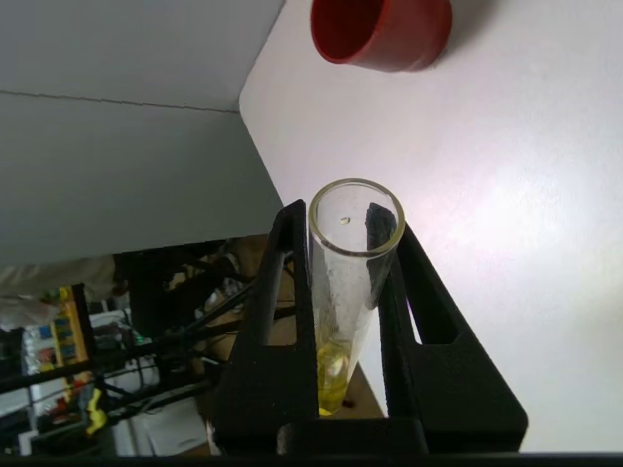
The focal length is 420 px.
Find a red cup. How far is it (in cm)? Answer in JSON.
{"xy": [379, 34], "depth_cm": 29.4}
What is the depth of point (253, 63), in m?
0.575
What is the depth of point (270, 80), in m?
0.550
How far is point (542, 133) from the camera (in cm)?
29.8
